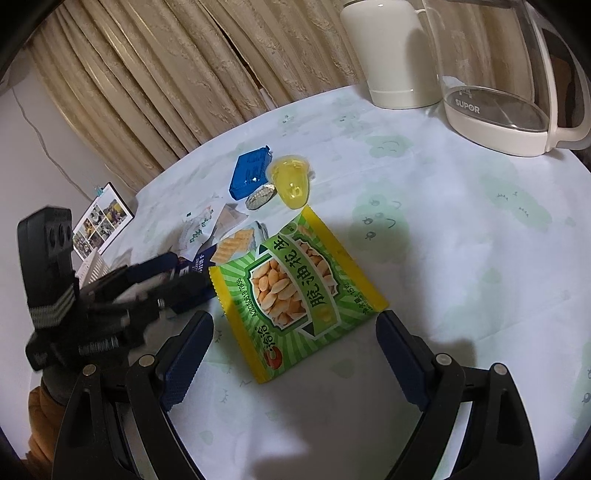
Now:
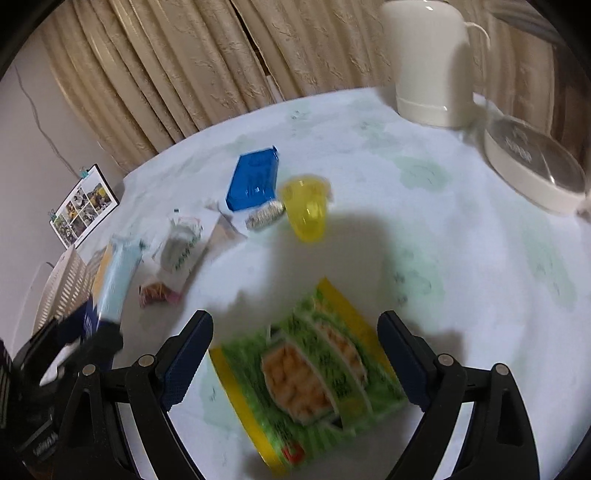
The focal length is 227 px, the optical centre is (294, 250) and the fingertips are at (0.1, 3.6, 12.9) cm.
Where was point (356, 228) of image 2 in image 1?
[332, 192]
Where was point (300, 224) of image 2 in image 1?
[286, 195]
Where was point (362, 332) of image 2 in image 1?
[336, 251]
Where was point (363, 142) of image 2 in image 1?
[341, 131]
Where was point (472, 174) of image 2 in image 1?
[432, 138]
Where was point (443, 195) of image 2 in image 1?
[404, 158]
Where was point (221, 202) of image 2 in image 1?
[226, 195]
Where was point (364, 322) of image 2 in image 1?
[337, 243]
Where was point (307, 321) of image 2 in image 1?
[289, 241]
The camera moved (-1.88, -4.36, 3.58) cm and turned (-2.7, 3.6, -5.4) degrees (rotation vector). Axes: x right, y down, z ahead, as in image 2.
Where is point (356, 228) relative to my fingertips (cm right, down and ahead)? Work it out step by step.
In image 1: (332, 192)
Lens distortion: small
Corrected for the turn = (332, 192) rotated by (2.7, -3.6, 5.4) degrees = (324, 184)
Disparity in y = 184 - 228 = -44 px
Pixels from centre = 184 - 250 = -66 px
Depth = (focal length * move down - pixels from centre * move ahead) / disparity = (227 * (-4.36) - (-66) * 3.58) / (-44) = (-989.72 - (-236.28)) / (-44) = -753.44 / (-44) = 17.1 cm
Right of the camera = (x - centre x) * depth / focal length = (356 - 294) * 17.1 / 227 = 4.7 cm
Down from the camera = (y - centre y) * depth / focal length = (228 - 250) * 17.1 / 227 = -1.7 cm
Offset = (right, down, depth) - fingertips = (4.7, -1.7, 17.1) - (0.1, 3.6, 12.9) = (4.6, -5.3, 4.2) cm
If I closed now, would that point be between the fingertips? no
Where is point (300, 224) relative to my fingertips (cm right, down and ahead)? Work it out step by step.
In image 1: (286, 195)
Lens distortion: small
Corrected for the turn = (286, 195) rotated by (2.7, -3.6, 5.4) degrees = (277, 182)
Disparity in y = 182 - 224 = -42 px
Pixels from centre = 182 - 250 = -68 px
Depth = (focal length * move down - pixels from centre * move ahead) / disparity = (227 * (-4.36) - (-68) * 3.58) / (-42) = (-989.72 - (-243.44)) / (-42) = -746.28 / (-42) = 17.8 cm
Right of the camera = (x - centre x) * depth / focal length = (300 - 294) * 17.8 / 227 = 0.5 cm
Down from the camera = (y - centre y) * depth / focal length = (224 - 250) * 17.8 / 227 = -2.0 cm
Offset = (right, down, depth) - fingertips = (0.5, -2.0, 17.8) - (0.1, 3.6, 12.9) = (0.4, -5.6, 4.9) cm
If I closed now, would that point be between the fingertips? no
